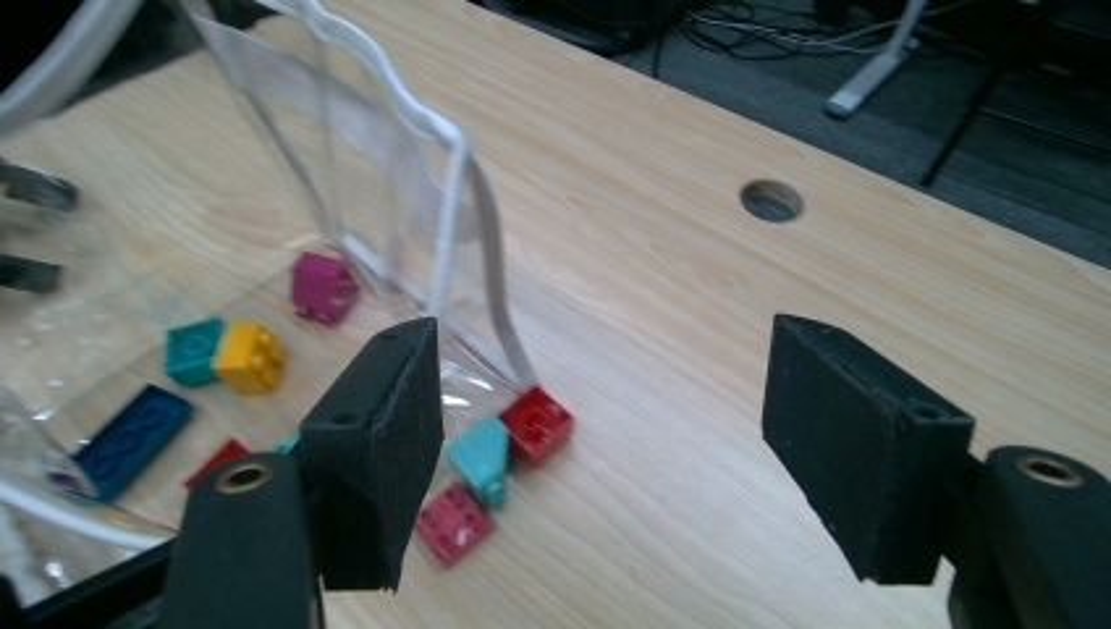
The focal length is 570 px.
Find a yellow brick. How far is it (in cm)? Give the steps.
Pixel: (247, 360)
Endpoints: (237, 391), (263, 326)
Size in the image = sqrt((263 - 237)**2 + (391 - 326)**2) = 70 px
True size ~ 4.1 cm
Depth = focal length * true size / size in the image = 570 * 4.1 / 70 = 33.4 cm
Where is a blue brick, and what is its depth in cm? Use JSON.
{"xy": [129, 441], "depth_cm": 31.1}
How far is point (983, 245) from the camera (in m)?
0.41
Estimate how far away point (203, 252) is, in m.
0.41
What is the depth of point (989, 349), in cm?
36.1
